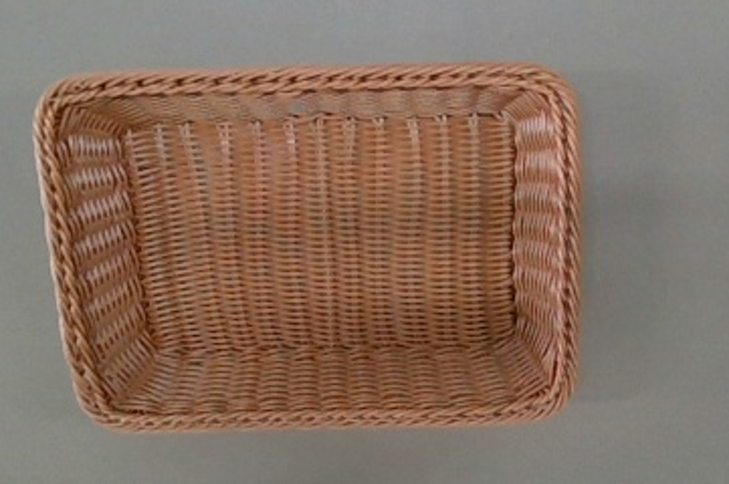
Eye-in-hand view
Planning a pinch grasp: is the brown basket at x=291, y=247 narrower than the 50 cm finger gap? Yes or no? yes
